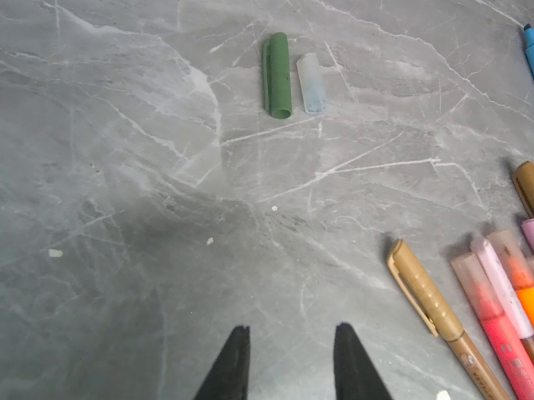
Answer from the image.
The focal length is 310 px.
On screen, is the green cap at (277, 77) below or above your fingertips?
Above

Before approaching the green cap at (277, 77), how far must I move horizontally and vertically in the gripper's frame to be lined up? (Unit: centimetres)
Left 0.9 centimetres and up 4.7 centimetres

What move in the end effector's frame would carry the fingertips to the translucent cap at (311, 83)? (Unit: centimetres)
Right 1.4 centimetres, up 4.2 centimetres and forward 15.0 centimetres

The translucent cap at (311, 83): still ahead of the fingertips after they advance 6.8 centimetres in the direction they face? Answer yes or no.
Yes

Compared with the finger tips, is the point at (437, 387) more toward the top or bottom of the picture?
Bottom

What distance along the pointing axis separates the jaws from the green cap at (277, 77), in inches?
5.5 inches

